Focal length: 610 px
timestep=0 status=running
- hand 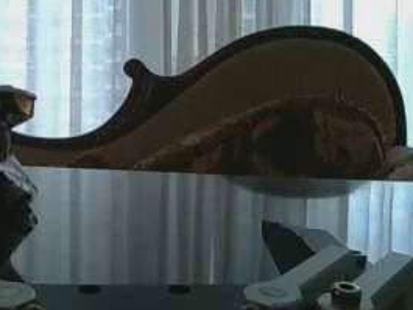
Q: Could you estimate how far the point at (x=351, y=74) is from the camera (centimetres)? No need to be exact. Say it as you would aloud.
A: One hundred eighty-six centimetres.
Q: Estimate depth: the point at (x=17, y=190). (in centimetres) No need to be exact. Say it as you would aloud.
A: Forty-seven centimetres.
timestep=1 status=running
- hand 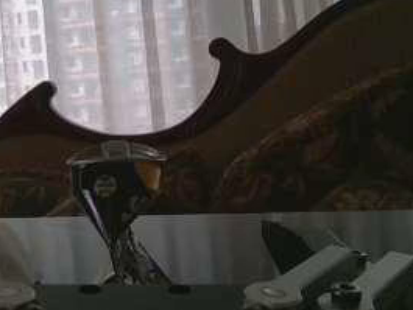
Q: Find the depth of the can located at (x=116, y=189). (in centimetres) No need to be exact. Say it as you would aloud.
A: Thirty centimetres.
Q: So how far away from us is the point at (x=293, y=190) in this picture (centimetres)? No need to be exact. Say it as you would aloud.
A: One hundred forty-six centimetres.
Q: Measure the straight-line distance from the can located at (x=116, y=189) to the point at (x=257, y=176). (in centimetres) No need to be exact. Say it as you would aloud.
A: One hundred twenty centimetres.
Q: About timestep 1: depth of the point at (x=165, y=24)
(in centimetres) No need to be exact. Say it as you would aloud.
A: Two hundred thirty-two centimetres.
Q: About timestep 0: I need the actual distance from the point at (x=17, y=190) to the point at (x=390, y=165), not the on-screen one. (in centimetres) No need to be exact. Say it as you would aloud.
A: One hundred twenty-eight centimetres.
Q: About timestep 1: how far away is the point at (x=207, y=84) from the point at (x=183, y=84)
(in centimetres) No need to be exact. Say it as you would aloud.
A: Ten centimetres.
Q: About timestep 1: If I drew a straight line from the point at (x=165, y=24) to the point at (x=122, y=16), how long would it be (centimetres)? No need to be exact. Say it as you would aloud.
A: Seventeen centimetres.
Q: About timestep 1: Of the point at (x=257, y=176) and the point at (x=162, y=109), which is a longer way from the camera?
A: The point at (x=162, y=109).
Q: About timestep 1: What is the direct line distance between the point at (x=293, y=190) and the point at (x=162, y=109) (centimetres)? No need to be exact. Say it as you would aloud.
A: One hundred one centimetres.
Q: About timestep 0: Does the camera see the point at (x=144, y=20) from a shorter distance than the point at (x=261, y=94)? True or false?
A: False.
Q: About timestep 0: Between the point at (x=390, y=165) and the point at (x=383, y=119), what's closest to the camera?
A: The point at (x=390, y=165).
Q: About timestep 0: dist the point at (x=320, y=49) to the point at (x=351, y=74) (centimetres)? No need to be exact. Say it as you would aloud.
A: Eleven centimetres.
